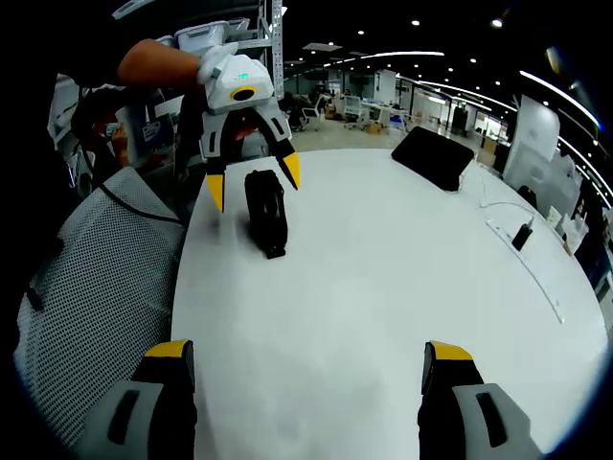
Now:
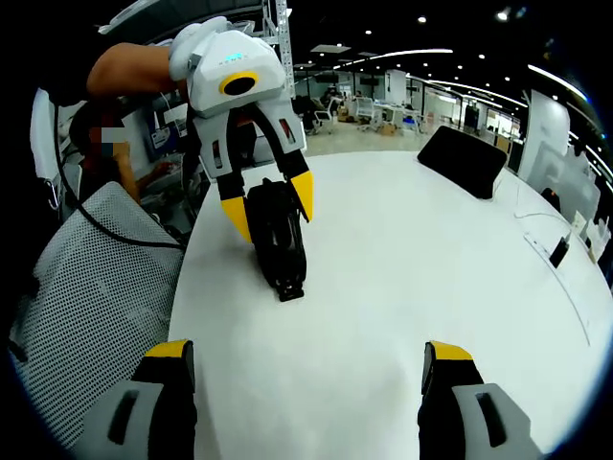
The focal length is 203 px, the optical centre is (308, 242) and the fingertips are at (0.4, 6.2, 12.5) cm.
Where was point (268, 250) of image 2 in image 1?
[260, 218]
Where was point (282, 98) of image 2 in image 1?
[272, 103]
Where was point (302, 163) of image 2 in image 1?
[290, 147]
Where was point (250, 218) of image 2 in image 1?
[248, 196]
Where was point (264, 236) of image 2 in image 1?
[258, 209]
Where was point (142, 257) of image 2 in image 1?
[151, 229]
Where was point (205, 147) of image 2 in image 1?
[205, 134]
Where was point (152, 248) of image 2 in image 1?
[160, 222]
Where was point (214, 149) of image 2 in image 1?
[211, 138]
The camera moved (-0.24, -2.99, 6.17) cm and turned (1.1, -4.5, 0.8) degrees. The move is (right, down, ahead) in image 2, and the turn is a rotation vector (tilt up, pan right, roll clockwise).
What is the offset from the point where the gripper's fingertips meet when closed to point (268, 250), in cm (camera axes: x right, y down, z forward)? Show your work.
Match in image 1: (260, 218)
Lens distortion: small
With the camera's turn undone = (260, 218) rotated by (-1.1, 4.5, -0.8) degrees = (276, 223)
Parallax in y = 223 − 250 = -27 px
Pixels from centre = 223 − 242 = -19 px
Depth = (focal length × move down − pixels from centre × move ahead) / parallax = (203 × (-2.99) − (-19) × 6.17) / (-27) = (-606.97 − (-117.23)) / (-27) = -489.74 / (-27) = 18.1 cm
Right of the camera = (x − centre x) × depth / focal length = (268 − 308) × 18.1 / 203 = -3.6 cm
Down from the camera = (y − centre y) × depth / focal length = (250 − 242) × 18.1 / 203 = 0.7 cm
Offset = (right, down, depth) − fingertips = (-3.6, 0.7, 18.1) − (0.4, 6.2, 12.5) = (-4.0, -5.5, 5.6) cm
If I closed now, would that point be between the fingertips? no
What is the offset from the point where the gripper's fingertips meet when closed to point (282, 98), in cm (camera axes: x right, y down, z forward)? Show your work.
Match in image 1: (272, 103)
Lens distortion: too large to triangulate
Depth by eye ≈ 14.9 cm
Right of the camera ≈ -2.4 cm
Down from the camera ≈ -13.1 cm
Offset = (right, down, depth) − fingertips = (-2.4, -13.1, 14.9) − (0.4, 6.2, 12.5) = (-2.8, -19.3, 2.4) cm
If I closed now, would that point be between the fingertips? no
